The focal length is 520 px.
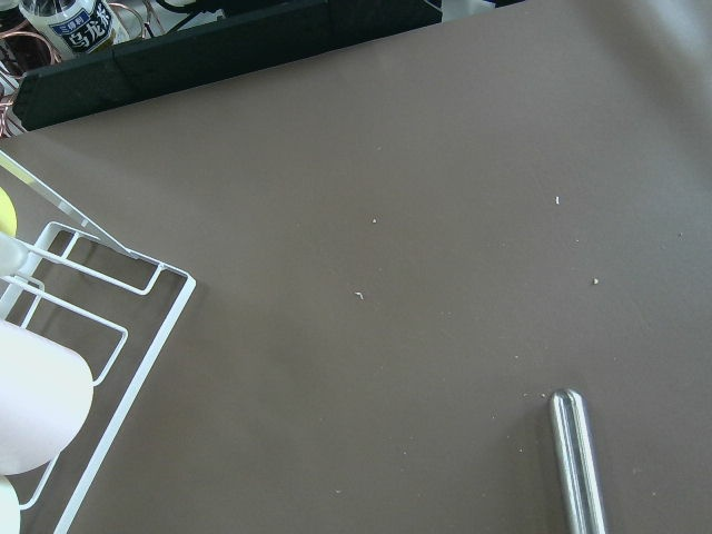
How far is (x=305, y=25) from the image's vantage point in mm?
446

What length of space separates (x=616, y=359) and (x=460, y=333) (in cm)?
11.1

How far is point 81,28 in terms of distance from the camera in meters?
0.421

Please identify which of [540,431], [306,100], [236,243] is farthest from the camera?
[306,100]

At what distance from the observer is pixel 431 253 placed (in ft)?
1.322

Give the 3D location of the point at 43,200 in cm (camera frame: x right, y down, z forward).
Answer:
(-26.3, -5.8, 43.3)

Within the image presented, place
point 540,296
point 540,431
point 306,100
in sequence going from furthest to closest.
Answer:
point 306,100
point 540,296
point 540,431

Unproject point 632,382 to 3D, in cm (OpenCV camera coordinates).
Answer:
(19.3, 7.9, 36.3)

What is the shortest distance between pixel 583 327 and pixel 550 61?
0.242m

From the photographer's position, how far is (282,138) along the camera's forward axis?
0.446m

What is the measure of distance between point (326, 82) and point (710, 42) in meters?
0.345

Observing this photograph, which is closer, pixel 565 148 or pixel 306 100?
pixel 565 148

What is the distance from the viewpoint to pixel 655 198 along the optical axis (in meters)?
0.410

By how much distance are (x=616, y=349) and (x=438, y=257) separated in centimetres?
14.3

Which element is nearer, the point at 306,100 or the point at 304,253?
the point at 304,253

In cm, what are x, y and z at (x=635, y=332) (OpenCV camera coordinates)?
(20.2, 4.5, 37.4)

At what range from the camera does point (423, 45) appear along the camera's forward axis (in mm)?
473

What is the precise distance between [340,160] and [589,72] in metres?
0.233

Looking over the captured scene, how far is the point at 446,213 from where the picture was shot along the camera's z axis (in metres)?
0.414

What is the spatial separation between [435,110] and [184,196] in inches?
8.89

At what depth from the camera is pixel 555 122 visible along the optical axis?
43.8cm

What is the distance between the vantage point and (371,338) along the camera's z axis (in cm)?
38.2

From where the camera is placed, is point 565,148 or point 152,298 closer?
point 152,298
